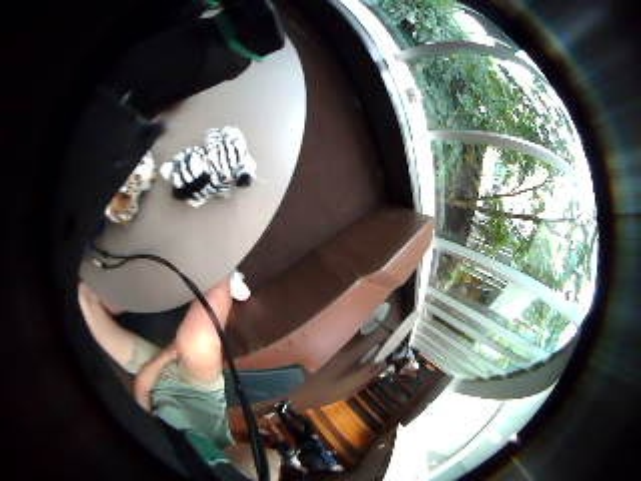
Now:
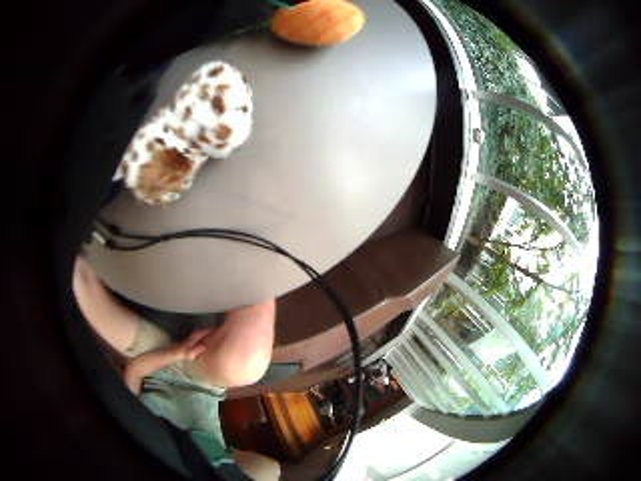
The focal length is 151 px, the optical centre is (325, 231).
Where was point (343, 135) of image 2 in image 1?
[215, 145]
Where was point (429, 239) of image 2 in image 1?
[399, 211]
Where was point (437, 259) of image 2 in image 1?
[407, 227]
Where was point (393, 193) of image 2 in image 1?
[284, 170]
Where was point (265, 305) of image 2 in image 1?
[210, 295]
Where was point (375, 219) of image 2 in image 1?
[274, 198]
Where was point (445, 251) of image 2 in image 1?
[418, 218]
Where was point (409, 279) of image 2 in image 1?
[380, 254]
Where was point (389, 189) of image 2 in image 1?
[277, 168]
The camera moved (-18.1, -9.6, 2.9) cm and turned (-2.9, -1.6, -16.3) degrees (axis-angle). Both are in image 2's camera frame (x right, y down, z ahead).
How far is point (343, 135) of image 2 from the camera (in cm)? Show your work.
Same point in image 1: (215, 145)
Lens distortion: too large to triangulate
Depth by eye ≈ 19.9 cm
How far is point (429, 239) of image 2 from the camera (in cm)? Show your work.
Same point in image 1: (399, 211)
Lens distortion: too large to triangulate
Depth by eye ≈ 100.5 cm
